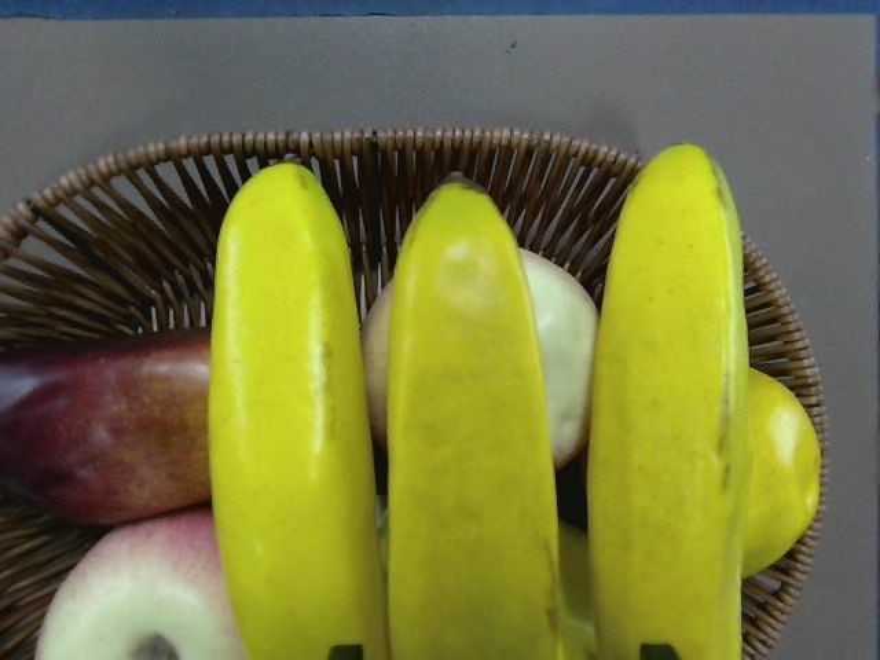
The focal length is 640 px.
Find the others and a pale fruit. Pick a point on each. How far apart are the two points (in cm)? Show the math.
Others: pixel (290, 440), depth ≈ 15.6 cm
Pale fruit: pixel (564, 332), depth ≈ 18.1 cm
Gap in the image plane ≈ 7.7 cm
Depth gap = 18.1 − 15.6 = 2.5 cm
Total distance = √(gap in the image plane² + depth gap²) = √(7.7² + 2.5²) = 8.1 cm
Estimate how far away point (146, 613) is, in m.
0.174
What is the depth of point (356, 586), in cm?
15.5
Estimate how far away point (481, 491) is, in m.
0.138
